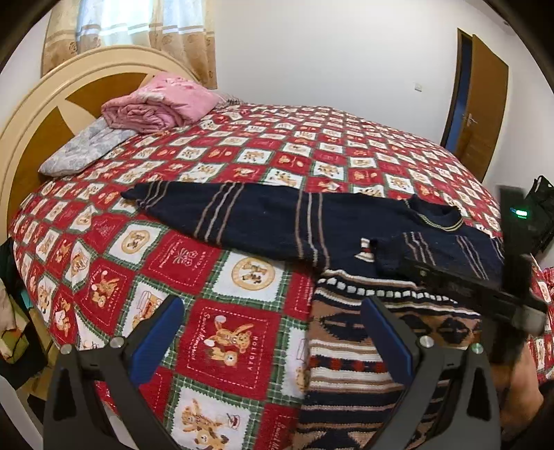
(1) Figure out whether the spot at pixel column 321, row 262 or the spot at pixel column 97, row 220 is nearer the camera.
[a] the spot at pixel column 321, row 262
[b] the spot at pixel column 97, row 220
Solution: [a] the spot at pixel column 321, row 262
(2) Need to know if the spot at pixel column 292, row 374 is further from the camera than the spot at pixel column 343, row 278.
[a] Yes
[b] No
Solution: [b] No
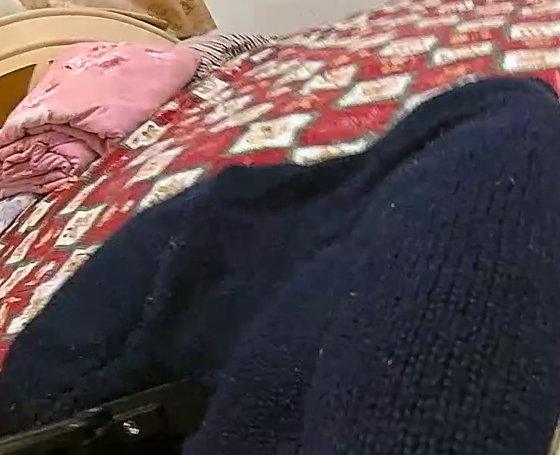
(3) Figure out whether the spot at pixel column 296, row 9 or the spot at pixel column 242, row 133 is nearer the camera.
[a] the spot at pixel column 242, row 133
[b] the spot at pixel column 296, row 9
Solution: [a] the spot at pixel column 242, row 133
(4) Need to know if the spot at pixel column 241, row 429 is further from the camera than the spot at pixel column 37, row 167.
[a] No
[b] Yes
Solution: [a] No
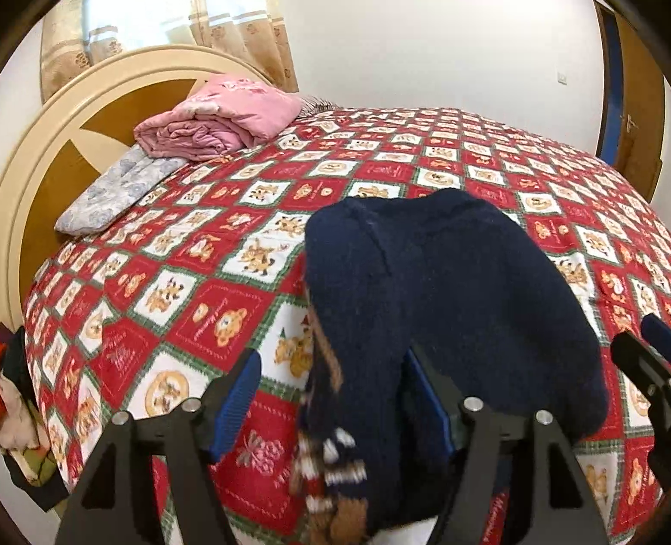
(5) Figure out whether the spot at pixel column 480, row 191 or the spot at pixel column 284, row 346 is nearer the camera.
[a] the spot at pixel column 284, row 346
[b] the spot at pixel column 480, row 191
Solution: [a] the spot at pixel column 284, row 346
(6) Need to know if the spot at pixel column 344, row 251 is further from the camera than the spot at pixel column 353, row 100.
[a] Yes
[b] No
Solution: [b] No
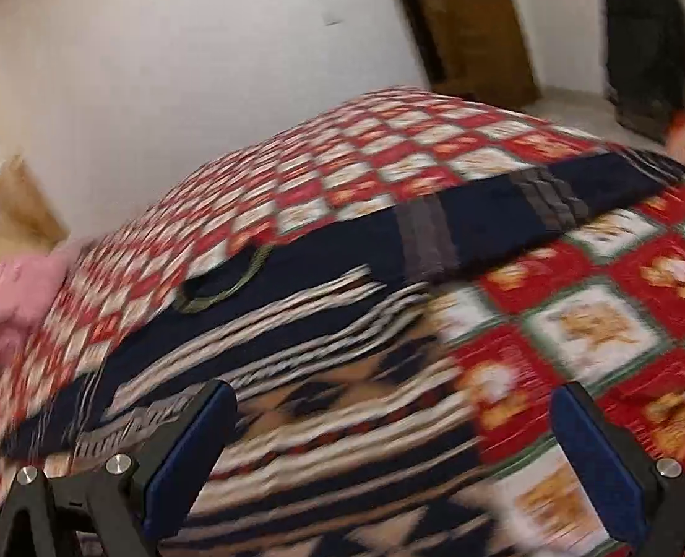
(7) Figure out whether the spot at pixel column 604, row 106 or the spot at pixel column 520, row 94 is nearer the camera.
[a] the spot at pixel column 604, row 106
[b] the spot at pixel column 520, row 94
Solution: [a] the spot at pixel column 604, row 106
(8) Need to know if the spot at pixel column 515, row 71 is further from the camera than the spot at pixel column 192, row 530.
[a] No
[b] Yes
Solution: [b] Yes
